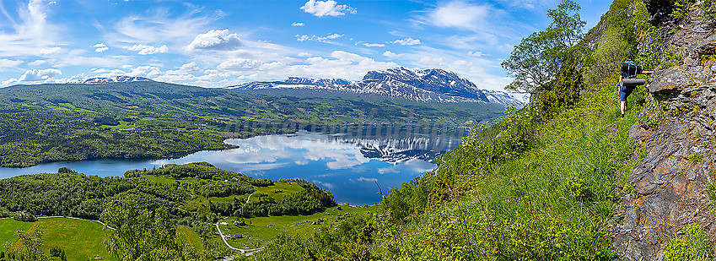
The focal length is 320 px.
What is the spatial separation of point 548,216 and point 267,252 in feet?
203

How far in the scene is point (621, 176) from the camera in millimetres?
6906

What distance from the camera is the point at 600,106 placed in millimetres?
14633

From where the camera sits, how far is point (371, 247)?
9.95 m

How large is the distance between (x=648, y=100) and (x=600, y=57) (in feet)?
70.2

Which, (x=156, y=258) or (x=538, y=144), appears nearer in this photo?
(x=538, y=144)

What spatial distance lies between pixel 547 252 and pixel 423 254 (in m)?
2.00

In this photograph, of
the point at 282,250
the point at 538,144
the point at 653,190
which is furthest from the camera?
the point at 282,250

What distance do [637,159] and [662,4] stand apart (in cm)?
544

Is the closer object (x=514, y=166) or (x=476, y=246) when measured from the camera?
(x=476, y=246)

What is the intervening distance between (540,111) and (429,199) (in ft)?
52.2

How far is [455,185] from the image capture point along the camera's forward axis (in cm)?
1196

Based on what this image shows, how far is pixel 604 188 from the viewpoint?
6672 millimetres

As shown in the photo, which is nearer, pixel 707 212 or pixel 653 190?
pixel 707 212

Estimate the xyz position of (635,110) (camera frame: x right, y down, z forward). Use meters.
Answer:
(8.66, -0.63, 10.05)

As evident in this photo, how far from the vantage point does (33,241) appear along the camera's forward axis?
42688 mm

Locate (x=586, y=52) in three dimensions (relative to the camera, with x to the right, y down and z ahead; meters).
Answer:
(21.04, -7.14, 29.64)

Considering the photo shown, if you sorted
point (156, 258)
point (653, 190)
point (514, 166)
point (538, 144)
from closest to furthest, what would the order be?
point (653, 190)
point (514, 166)
point (538, 144)
point (156, 258)

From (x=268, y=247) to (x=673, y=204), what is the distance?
70.8 meters

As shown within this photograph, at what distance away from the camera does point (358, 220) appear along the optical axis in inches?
1511

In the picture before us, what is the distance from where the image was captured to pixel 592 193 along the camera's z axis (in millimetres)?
6727

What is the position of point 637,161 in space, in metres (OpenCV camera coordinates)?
(6.17, 0.69, 7.09)

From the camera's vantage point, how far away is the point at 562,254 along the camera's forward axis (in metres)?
5.42
